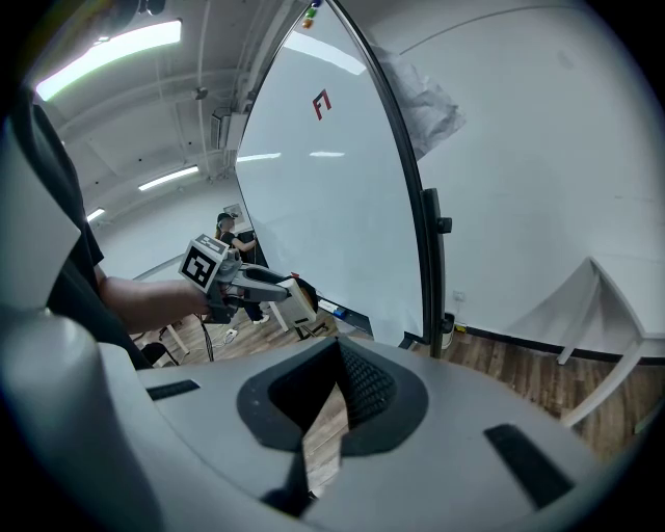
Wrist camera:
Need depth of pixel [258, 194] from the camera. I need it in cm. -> Somewhere near 76.6 centimetres.
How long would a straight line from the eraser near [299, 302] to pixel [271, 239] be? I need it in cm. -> I'd say 68.1 centimetres.
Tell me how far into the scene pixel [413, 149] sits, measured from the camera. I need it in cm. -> Around 19.6 centimetres.
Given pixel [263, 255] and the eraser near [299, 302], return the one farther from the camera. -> It's pixel [263, 255].
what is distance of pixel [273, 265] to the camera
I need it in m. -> That's 1.079 metres.
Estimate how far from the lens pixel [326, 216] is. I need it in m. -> Maybe 0.410 metres.
